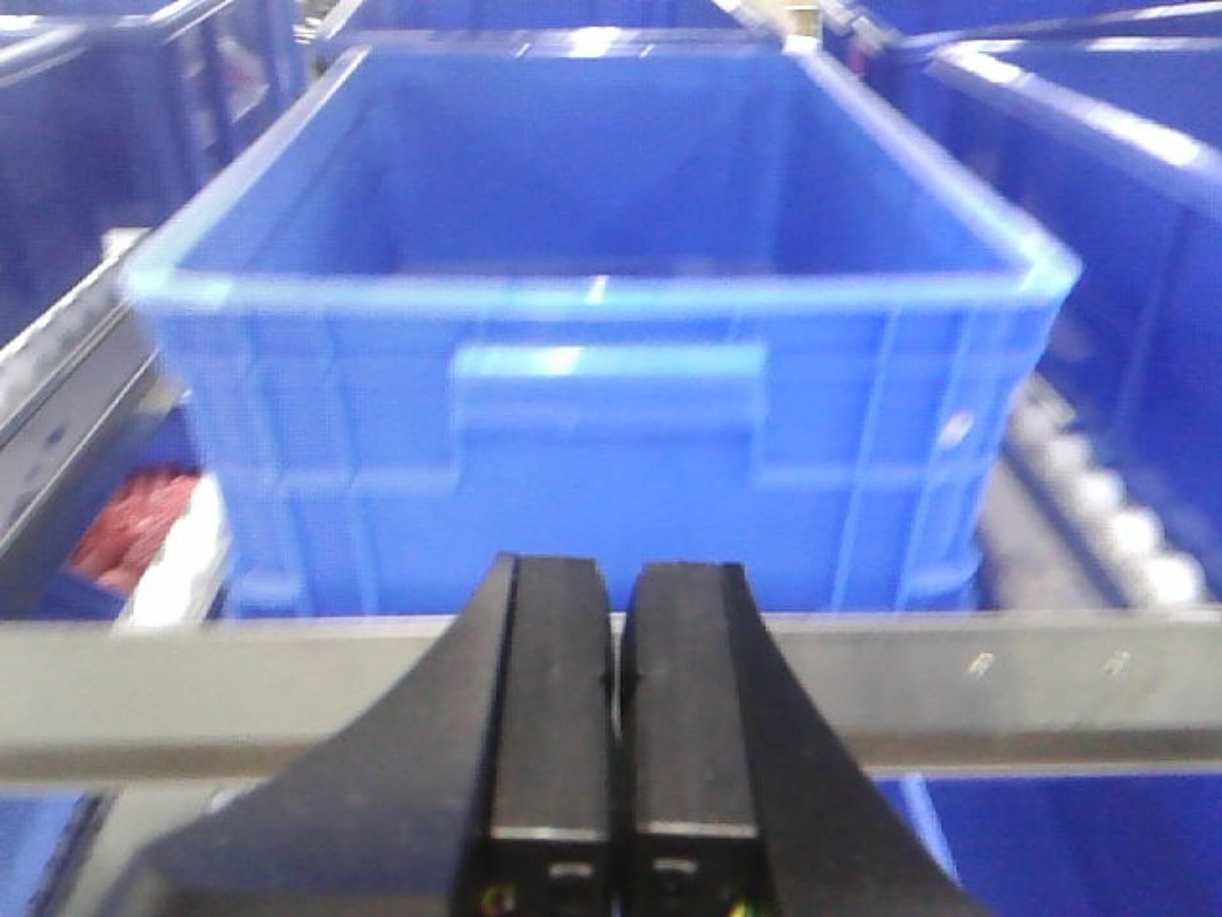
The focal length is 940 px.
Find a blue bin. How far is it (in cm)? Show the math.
Pixel: (594, 383)
Opposite edges: (136, 310), (1064, 301)
Apparent size = √((1064 − 136)² + (310 − 301)²) = 928 px
Actual size ≈ 30.5 cm
Distance from the camera = focal length × actual size / apparent size = 940 × 30.5 / 928 = 30.9 cm
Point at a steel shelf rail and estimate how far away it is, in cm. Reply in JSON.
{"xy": [993, 677], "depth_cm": 38.2}
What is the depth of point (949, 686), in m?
0.381
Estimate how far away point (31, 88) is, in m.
0.624
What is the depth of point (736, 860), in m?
0.074
